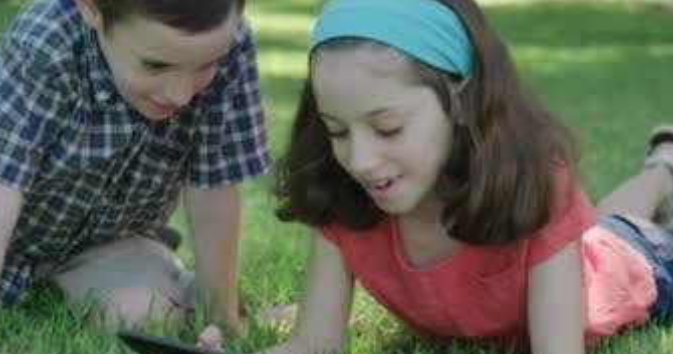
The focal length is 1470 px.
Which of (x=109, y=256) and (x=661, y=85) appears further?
(x=661, y=85)

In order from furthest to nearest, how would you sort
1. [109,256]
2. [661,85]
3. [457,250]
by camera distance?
[661,85]
[109,256]
[457,250]

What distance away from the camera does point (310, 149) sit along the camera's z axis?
276 centimetres

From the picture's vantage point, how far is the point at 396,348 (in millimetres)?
3008

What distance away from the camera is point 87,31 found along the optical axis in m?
2.99

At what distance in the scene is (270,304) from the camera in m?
3.47

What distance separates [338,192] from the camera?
9.16ft

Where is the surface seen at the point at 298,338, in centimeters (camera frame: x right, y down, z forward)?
(-7, 31, 287)

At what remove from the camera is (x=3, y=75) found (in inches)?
118

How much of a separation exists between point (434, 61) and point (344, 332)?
2.19ft

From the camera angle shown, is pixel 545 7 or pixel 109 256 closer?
pixel 109 256

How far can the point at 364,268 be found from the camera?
9.46ft

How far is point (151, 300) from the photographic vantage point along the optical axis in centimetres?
325

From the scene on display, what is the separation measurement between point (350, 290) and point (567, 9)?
12777 millimetres

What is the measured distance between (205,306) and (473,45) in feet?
3.39

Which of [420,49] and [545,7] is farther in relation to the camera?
[545,7]

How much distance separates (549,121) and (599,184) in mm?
2360

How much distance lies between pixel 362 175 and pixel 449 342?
669 millimetres

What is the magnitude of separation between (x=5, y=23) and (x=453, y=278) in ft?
28.8

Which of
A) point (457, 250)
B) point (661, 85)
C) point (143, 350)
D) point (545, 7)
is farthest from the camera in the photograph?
point (545, 7)

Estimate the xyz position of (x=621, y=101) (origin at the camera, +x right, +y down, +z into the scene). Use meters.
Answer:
(1.47, -0.39, 7.56)

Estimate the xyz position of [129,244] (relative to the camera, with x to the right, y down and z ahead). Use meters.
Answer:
(-0.49, 0.16, 3.51)

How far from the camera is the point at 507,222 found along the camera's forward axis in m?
2.59
